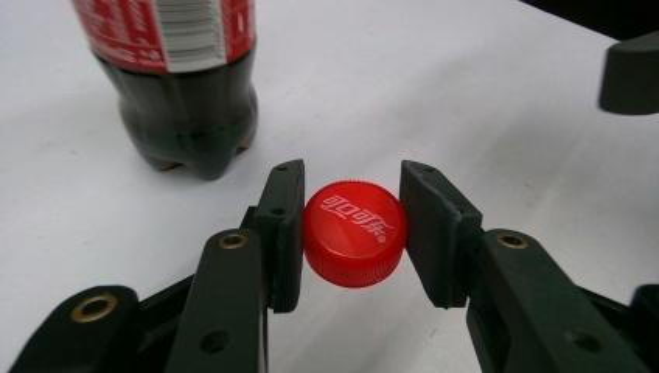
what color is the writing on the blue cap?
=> The cap is red; its writing is white.
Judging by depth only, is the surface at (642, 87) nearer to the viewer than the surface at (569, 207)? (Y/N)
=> Y
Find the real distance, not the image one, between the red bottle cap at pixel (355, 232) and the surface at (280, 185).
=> ~0.023 m
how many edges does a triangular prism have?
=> nine
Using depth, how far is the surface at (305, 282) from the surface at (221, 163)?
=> ~0.068 m
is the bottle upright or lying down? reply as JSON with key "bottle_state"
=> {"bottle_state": "upright"}
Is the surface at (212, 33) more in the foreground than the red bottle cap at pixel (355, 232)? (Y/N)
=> N
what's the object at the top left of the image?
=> a bottle of dark soda
